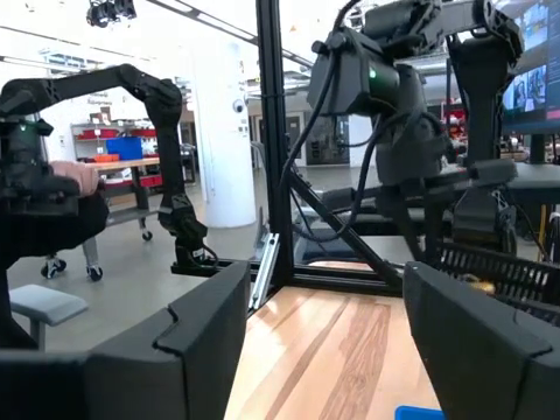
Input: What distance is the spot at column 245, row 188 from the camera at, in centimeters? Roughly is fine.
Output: around 425 centimeters
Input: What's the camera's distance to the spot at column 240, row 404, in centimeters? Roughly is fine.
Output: around 42 centimeters
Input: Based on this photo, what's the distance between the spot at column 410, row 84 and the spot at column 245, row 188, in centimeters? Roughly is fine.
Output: around 391 centimeters
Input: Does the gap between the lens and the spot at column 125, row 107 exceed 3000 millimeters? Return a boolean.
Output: true
